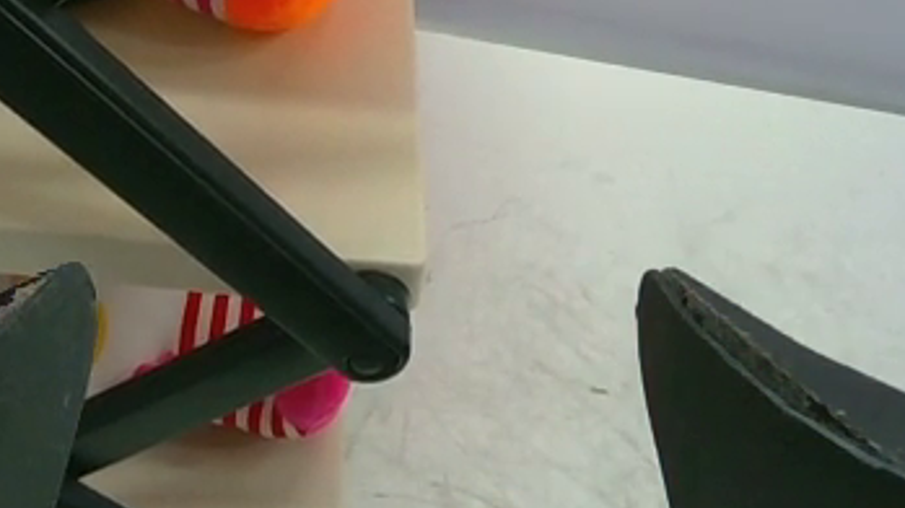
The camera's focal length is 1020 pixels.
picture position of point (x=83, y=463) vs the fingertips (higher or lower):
lower
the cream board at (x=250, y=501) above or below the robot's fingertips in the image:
below
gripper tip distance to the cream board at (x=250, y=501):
0.350m
